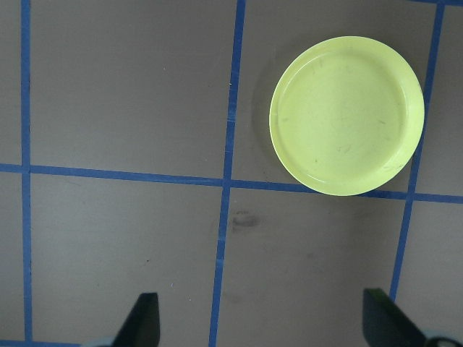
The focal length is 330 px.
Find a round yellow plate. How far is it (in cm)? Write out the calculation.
Position in the image: (348, 105)
Opposite edges: (346, 36), (346, 194)
Apparent size = 194 - 36 = 158 px
Physical size: about 18.6 cm
Distance = focal length * physical size / apparent size = 330 * 18.6 / 158 = 38.8 cm
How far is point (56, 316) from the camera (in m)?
0.439
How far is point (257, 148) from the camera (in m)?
0.411
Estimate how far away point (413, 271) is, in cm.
44.9
